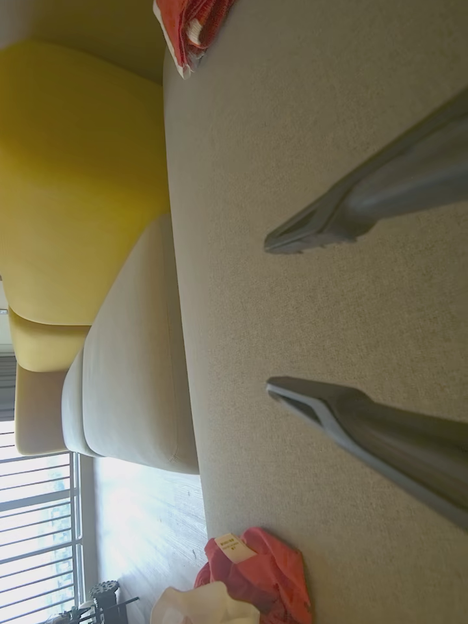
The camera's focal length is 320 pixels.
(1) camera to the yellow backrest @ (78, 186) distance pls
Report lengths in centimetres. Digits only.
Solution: 69.9
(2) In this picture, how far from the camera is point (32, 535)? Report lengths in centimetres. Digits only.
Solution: 310.2
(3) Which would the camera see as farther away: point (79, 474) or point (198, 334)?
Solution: point (79, 474)
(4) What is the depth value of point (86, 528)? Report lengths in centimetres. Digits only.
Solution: 319.4
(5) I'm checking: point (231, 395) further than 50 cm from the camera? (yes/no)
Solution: No
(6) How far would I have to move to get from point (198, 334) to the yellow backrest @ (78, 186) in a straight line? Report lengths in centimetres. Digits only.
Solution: 51.0
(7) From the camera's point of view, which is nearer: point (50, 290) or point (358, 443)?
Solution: point (358, 443)
